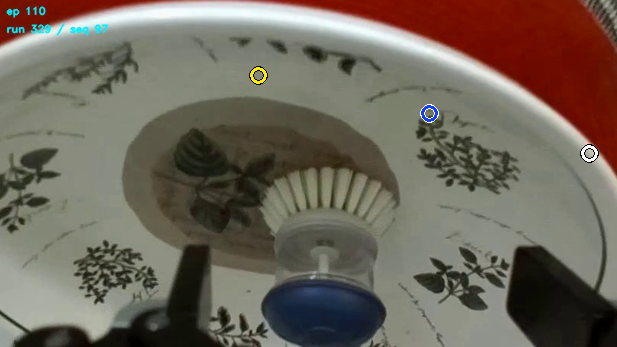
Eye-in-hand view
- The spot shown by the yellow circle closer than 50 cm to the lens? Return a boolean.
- true
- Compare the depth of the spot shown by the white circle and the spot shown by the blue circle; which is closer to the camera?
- the spot shown by the white circle
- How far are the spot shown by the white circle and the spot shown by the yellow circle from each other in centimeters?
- ~12.8 cm
